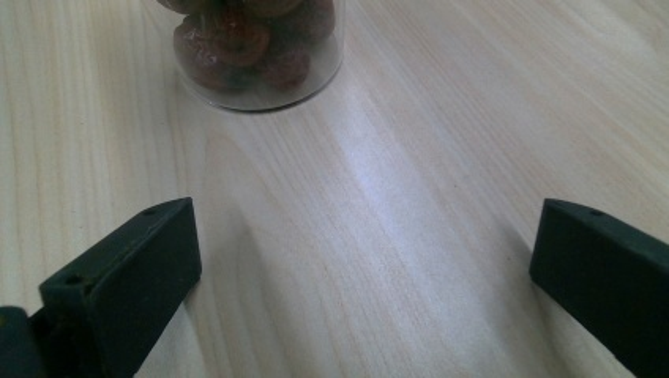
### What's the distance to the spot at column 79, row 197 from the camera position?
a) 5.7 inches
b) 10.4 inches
a

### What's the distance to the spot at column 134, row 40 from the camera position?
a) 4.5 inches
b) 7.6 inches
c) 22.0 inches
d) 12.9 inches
b

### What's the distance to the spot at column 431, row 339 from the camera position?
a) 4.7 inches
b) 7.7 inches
a

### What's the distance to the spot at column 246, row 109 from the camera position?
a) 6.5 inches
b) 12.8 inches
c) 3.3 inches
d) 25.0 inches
a

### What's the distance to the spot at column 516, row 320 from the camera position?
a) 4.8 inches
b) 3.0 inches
a

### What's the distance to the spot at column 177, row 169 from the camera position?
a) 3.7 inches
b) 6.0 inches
b

